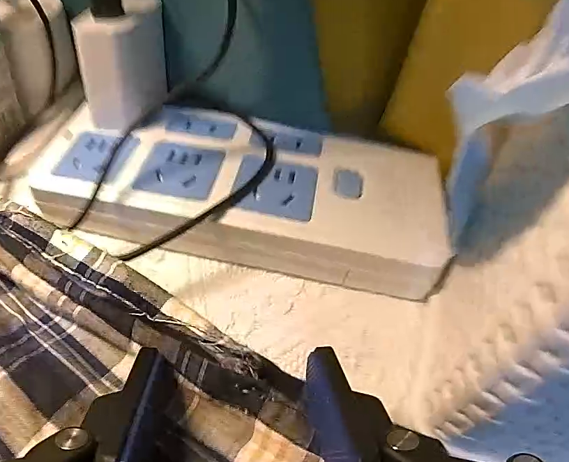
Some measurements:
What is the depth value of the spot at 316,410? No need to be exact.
4 inches
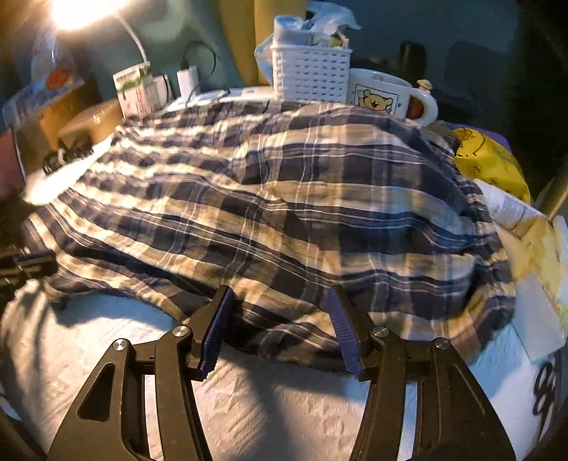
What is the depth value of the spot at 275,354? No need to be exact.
4 inches
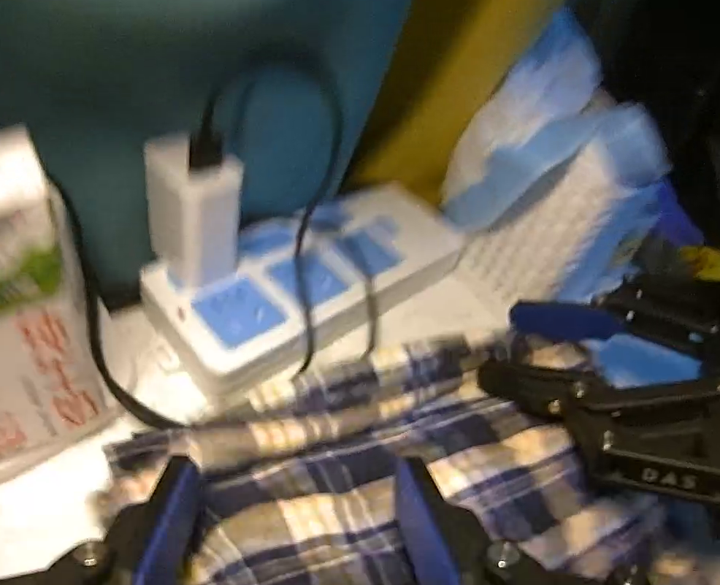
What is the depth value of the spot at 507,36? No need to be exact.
8 inches
